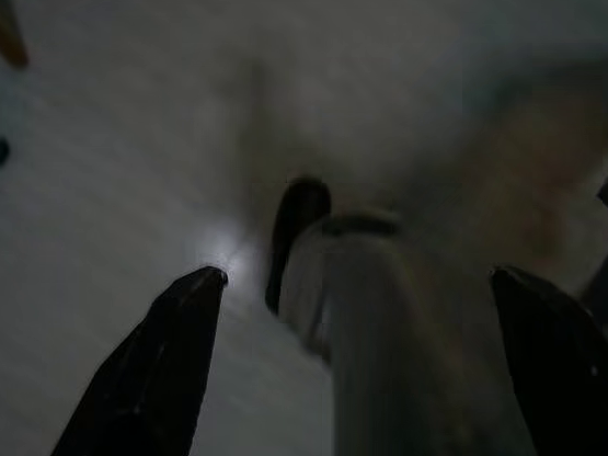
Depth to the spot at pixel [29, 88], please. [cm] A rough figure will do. 55 centimetres
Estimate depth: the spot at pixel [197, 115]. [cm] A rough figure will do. 57 centimetres
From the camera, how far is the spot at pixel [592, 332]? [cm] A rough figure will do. 8 centimetres
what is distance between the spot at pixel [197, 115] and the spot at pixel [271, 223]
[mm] 163 millimetres
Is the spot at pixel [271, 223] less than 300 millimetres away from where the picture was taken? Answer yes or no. No
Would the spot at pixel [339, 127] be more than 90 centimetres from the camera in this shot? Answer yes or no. No
